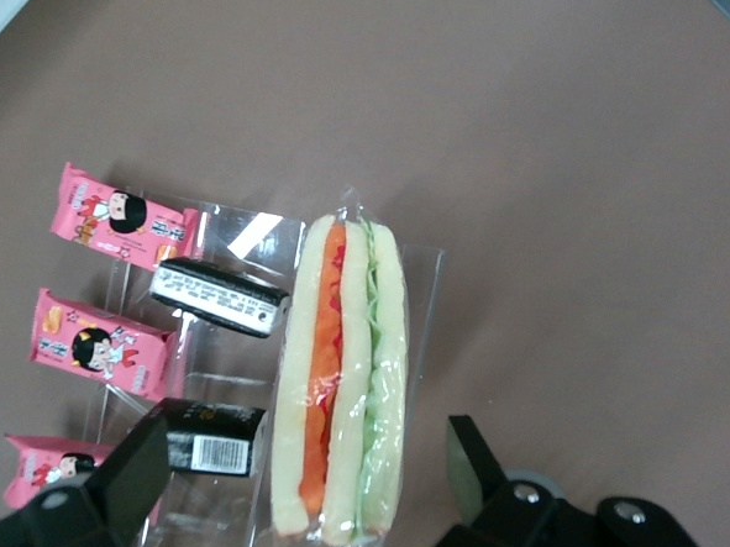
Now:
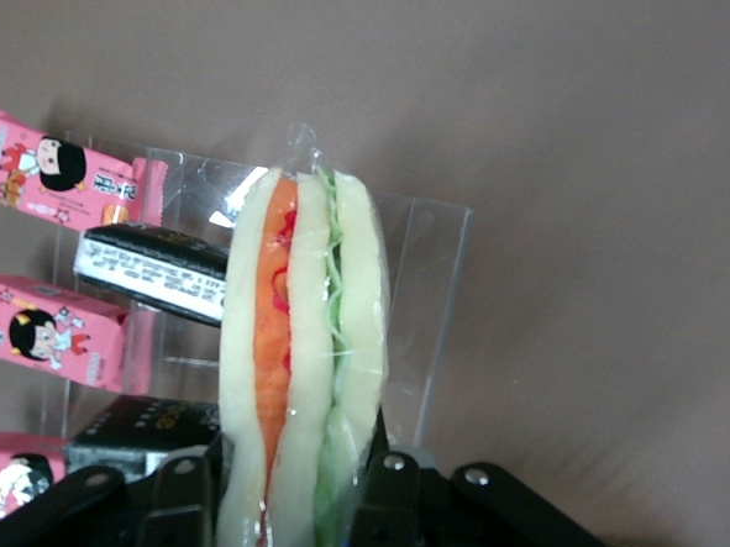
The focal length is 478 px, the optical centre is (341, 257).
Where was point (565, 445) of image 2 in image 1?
[534, 458]
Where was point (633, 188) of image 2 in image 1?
[581, 240]
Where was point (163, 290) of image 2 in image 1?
[216, 307]
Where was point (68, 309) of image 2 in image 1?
[122, 328]
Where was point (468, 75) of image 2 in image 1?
[448, 149]
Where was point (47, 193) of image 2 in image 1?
[114, 234]
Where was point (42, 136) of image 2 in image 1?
[114, 190]
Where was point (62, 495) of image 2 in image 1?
on the gripper
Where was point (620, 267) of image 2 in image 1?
[574, 304]
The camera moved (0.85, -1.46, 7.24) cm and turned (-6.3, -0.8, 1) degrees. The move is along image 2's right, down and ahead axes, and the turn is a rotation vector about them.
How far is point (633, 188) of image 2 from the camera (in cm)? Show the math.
In image 1: (581, 240)
Lens distortion: small
Corrected for the turn = (581, 240) rotated by (6.3, 0.8, -1) degrees = (591, 182)
Parallax in x = 591 − 633 = -42 px
Pixels from centre = 591 − 341 = 250 px
Depth = (focal length × move right − pixels from centre × move ahead) ÷ parallax = (478 × 0.85 − 250 × 7.24) ÷ (-42) = (406.3 − 1810) ÷ (-42) = -1403.7 ÷ (-42) = 33.4 cm
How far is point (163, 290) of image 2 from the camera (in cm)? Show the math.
In image 1: (216, 307)
Lens distortion: small
Corrected for the turn = (216, 307) rotated by (6.3, 0.8, -1) degrees = (224, 256)
Parallax in x = 224 − 163 = 61 px
Pixels from centre = 224 − 341 = -117 px
Depth = (focal length × move right − pixels from centre × move ahead) ÷ parallax = (478 × 0.85 − (-117) × 7.24) ÷ 61 = (406.3 − (-847.08)) ÷ 61 = 1253.38 ÷ 61 = 20.5 cm
